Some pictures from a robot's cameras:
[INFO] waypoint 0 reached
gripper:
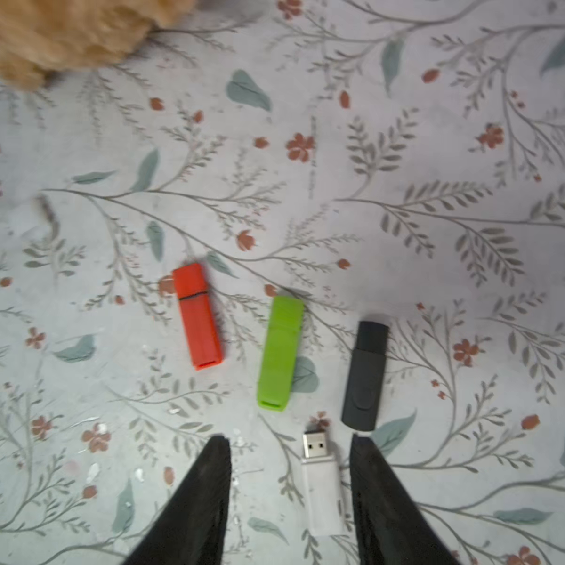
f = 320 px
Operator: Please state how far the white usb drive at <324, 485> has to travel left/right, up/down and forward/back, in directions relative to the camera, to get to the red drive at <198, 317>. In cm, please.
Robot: left: 7.0, up: 8.3, forward: 1.0
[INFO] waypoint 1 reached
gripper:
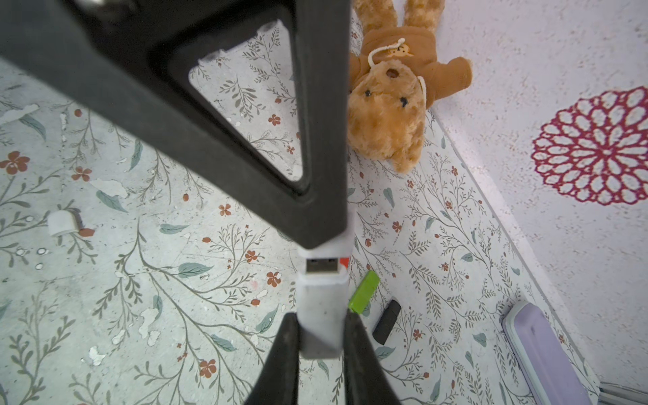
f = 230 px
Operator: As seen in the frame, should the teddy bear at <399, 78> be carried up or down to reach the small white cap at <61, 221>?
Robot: down
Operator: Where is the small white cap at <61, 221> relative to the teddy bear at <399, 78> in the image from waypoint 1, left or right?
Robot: left
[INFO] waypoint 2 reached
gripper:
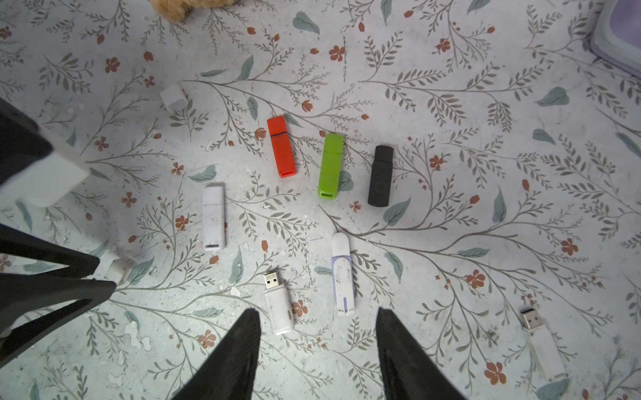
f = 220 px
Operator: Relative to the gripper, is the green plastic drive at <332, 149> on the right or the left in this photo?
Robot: right
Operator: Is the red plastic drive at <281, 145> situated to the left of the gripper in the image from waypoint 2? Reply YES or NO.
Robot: YES
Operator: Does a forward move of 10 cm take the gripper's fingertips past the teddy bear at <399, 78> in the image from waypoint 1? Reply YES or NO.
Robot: NO
